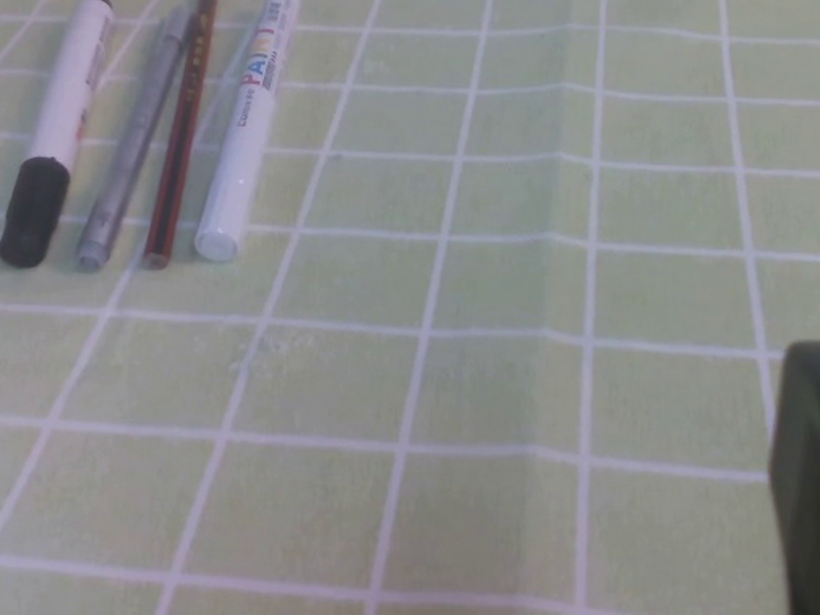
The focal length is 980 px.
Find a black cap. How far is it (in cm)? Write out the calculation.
Location: (41, 186)
Edge pixels: (8, 205), (56, 219)
Apparent span = sqrt((56 - 8)^2 + (219 - 205)^2) = 50 px
Real span ≈ 1.6 cm
Depth = focal length * real span / apparent span = 980 * 1.6 / 50 = 31.4 cm
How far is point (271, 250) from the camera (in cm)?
31.1
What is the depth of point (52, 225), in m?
0.314
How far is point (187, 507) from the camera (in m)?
0.246
